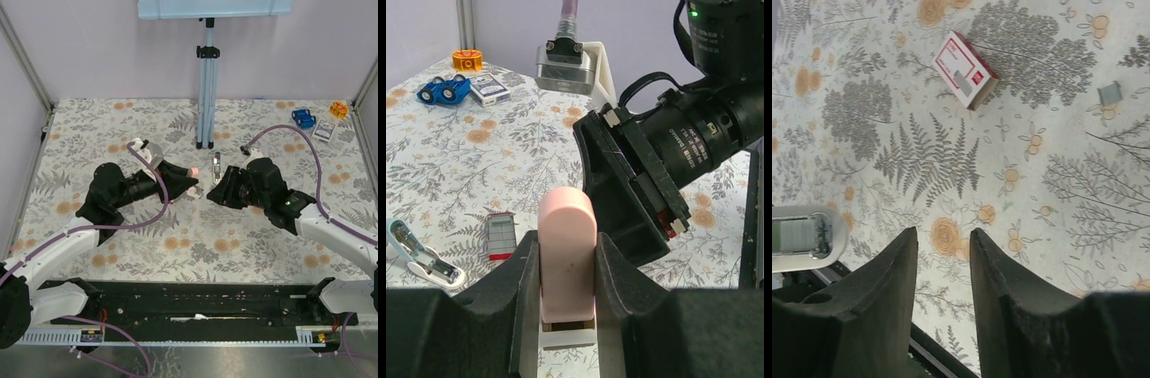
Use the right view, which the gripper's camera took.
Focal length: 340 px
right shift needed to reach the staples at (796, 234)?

No

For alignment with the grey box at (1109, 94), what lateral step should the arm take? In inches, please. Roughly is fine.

Estimate: 5 inches right.

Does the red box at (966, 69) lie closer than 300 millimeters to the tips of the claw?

Yes

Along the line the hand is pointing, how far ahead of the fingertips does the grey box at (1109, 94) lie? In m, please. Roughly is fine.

0.13 meters forward.

